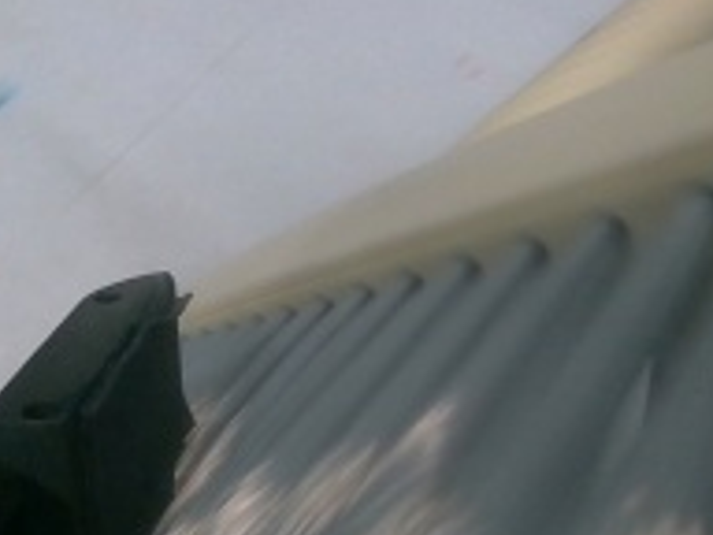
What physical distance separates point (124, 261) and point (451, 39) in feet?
0.382

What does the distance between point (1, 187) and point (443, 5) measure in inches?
5.54

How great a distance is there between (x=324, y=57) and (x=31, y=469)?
0.192 m

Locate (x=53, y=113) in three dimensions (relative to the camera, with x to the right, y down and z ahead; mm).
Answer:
(-88, -45, 236)

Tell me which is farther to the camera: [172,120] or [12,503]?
[172,120]

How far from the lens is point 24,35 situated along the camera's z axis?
0.832 ft

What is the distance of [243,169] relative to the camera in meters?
0.222

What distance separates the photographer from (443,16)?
25.0 cm

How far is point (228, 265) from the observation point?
20.6 cm

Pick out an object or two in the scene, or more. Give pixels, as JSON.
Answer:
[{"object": "blurred bristles", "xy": [492, 473]}]

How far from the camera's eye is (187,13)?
0.839 ft

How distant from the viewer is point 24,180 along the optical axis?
224mm

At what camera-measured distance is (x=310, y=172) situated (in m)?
0.221

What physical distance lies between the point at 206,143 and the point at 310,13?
0.058 meters

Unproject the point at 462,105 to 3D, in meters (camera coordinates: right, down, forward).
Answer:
(0.030, -0.045, 0.231)

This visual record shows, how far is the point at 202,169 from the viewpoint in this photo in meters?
0.223

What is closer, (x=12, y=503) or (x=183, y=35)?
(x=12, y=503)
